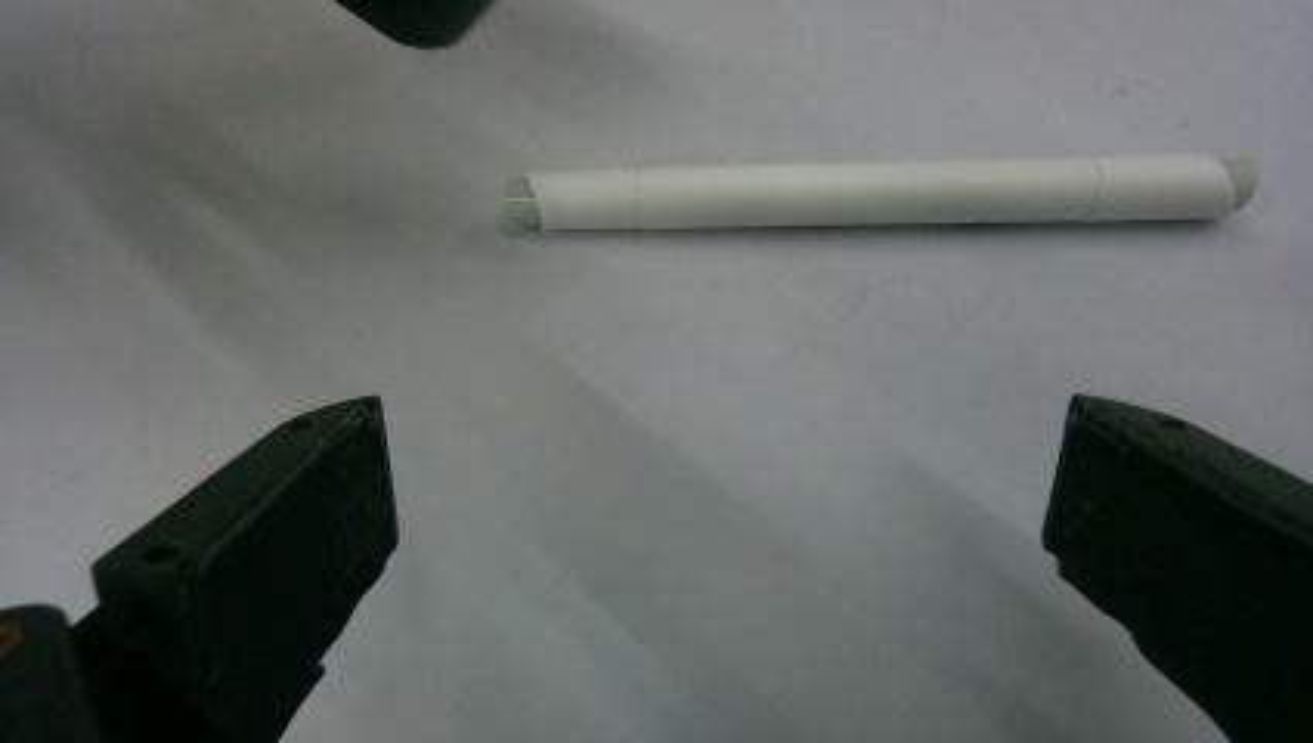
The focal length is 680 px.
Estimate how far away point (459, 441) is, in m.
0.132
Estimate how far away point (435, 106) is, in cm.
17.4
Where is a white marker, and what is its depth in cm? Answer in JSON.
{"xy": [1178, 187], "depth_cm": 13.1}
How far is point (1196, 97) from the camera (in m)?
0.149
